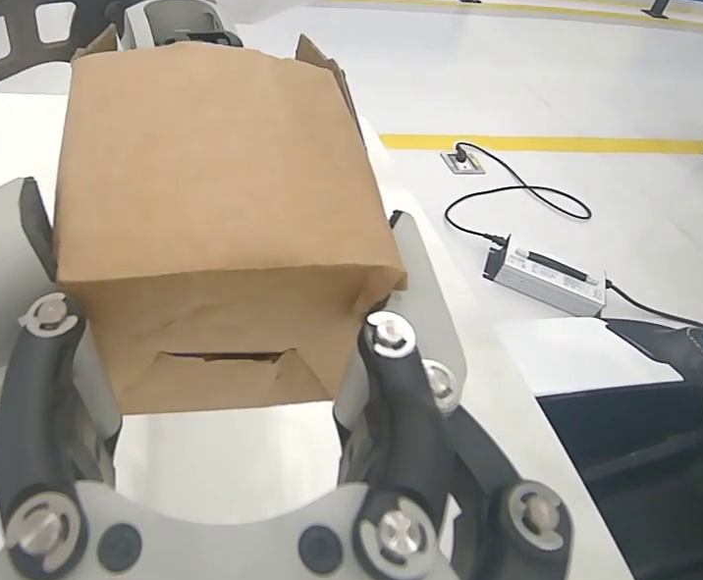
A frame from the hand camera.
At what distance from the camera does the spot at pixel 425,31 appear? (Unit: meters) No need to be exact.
2.57 meters
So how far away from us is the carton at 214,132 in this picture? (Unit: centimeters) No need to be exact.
11 centimeters
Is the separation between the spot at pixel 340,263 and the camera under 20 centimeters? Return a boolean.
true
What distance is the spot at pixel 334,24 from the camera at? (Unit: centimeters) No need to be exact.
245 centimeters
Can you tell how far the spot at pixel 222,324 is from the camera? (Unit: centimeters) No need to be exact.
11 centimeters
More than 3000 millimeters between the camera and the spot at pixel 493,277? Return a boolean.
false
